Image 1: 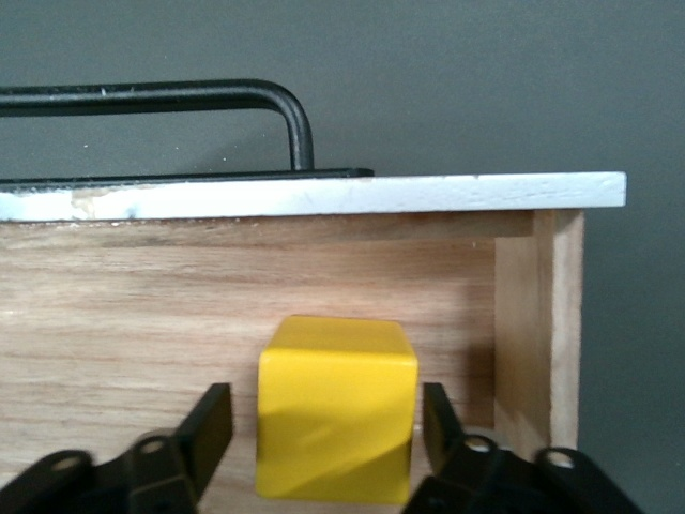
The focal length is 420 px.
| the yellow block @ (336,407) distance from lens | 128 millimeters |
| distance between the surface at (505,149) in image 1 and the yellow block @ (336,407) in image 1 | 223 millimeters |
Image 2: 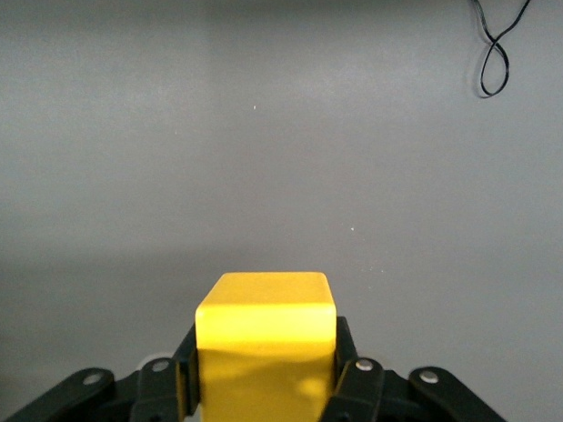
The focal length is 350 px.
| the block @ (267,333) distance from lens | 119 millimeters |
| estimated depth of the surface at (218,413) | 122 millimeters |
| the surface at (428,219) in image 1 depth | 154 millimeters |
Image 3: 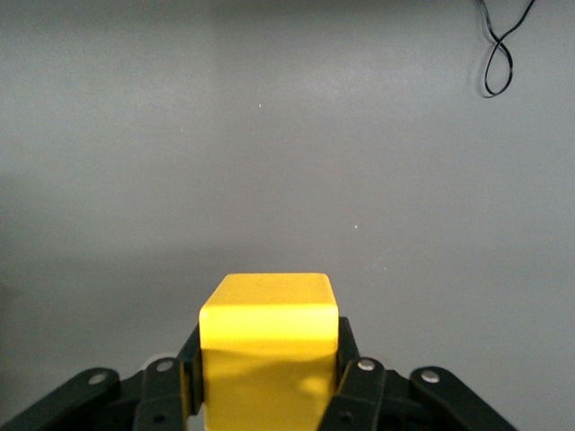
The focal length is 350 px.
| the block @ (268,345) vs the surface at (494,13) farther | the surface at (494,13) |
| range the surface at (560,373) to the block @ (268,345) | 724 millimeters |
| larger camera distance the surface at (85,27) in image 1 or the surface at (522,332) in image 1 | the surface at (85,27) in image 1 |
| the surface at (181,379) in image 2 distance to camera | 120 millimeters |
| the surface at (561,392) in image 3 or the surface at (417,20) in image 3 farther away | the surface at (561,392) in image 3 |
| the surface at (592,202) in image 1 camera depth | 104 millimeters |
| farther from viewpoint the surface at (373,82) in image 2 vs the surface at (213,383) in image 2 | the surface at (373,82) in image 2 |
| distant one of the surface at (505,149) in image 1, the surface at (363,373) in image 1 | the surface at (505,149) in image 1 |
